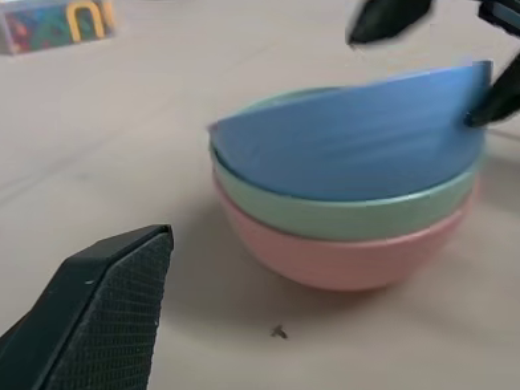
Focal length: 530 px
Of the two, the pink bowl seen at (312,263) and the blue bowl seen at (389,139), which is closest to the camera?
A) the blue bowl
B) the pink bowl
A

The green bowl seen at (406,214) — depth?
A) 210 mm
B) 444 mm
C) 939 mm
A

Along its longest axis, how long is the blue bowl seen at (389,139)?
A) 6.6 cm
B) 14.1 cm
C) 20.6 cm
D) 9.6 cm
D

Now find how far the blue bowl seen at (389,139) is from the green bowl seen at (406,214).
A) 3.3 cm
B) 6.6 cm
A

